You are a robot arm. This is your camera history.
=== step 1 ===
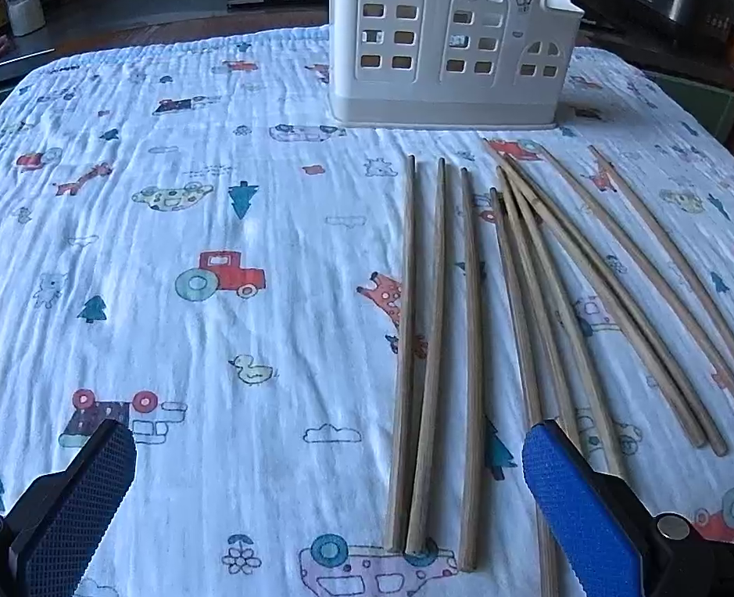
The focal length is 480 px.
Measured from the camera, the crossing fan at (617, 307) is 235 millimetres away.
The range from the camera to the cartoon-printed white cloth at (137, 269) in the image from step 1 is 236 millimetres.
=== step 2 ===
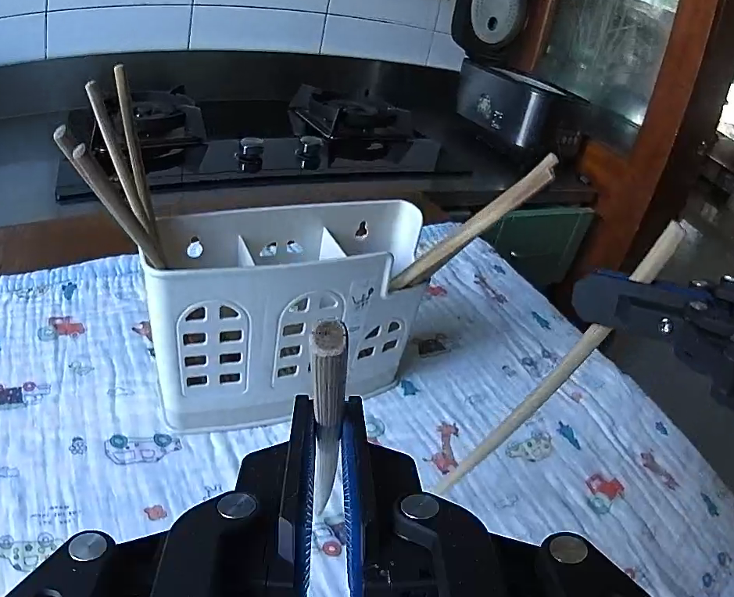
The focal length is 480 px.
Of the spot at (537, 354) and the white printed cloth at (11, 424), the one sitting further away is the spot at (537, 354).
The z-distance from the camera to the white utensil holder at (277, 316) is 288 millimetres.
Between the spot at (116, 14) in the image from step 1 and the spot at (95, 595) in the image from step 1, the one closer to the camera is the spot at (95, 595) in the image from step 1.
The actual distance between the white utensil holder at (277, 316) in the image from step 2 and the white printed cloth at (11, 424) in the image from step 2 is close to 228 millimetres.
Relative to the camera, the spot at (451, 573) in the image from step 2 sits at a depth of 62 millimetres.
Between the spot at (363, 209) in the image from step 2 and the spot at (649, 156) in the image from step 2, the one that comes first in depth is the spot at (363, 209) in the image from step 2.
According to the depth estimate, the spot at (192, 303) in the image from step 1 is 224 millimetres from the camera.
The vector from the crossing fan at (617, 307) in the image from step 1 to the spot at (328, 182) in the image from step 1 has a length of 185 millimetres.
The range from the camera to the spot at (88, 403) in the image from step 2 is 318 millimetres.
